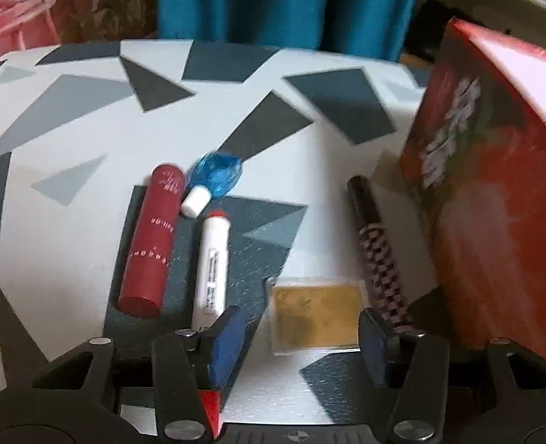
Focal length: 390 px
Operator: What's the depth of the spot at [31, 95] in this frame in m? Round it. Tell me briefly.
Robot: Roughly 0.33 meters from the viewpoint.
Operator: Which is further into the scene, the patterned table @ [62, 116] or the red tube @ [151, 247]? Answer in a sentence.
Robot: The patterned table lies farther out.
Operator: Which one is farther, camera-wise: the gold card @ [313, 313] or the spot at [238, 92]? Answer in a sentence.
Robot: The spot at [238, 92] is the farther one.
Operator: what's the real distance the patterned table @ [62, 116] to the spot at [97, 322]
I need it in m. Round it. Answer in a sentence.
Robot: I'd say 0.21 meters.
